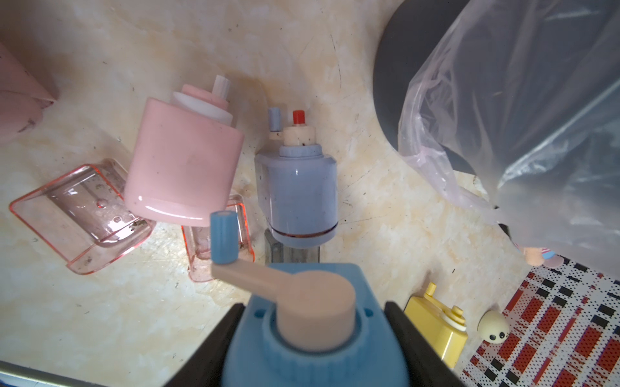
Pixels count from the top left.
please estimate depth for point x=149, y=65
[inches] About 6.6 in.
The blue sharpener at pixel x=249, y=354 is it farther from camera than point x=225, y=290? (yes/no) no
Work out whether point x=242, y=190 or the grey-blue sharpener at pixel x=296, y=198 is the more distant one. Point x=242, y=190 is the more distant one.
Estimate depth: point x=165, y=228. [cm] Approximately 19.9 cm.
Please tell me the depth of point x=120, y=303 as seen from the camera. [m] Approximately 0.198 m.
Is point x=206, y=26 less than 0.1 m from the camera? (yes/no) no
